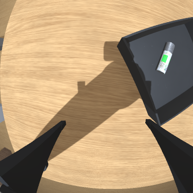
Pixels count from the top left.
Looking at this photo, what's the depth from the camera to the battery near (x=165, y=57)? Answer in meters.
Roughly 0.153 m from the viewpoint.
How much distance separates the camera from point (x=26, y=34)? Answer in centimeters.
That's 17.5 cm.
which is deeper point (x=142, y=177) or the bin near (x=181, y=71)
Point (x=142, y=177) is deeper.
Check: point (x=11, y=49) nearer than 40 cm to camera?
yes
